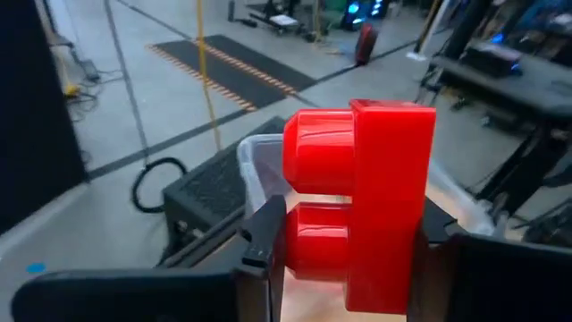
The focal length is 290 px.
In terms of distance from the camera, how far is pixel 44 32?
3.308 ft

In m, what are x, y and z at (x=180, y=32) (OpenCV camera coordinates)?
(-1.174, -1.433, 3.139)

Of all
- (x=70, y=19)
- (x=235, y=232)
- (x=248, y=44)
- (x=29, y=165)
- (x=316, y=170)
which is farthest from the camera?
(x=248, y=44)

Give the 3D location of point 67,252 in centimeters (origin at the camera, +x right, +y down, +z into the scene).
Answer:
(-91.7, 36.8, 118.7)

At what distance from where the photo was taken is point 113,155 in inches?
64.94

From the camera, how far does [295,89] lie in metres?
2.644

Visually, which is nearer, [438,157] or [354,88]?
[438,157]

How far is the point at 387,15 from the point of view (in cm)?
477.6

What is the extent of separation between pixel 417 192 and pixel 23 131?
144.1 centimetres

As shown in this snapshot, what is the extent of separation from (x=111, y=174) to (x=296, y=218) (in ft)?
5.681

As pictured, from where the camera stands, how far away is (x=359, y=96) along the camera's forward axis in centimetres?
276.2

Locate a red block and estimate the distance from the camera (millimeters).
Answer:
(362, 201), 81 millimeters

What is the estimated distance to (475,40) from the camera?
80.0cm

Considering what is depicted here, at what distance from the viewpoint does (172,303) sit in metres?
0.037

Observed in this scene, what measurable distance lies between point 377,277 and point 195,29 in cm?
368.7

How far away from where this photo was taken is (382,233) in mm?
82

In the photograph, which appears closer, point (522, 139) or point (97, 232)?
point (97, 232)

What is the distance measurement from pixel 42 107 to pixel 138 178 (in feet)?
1.419
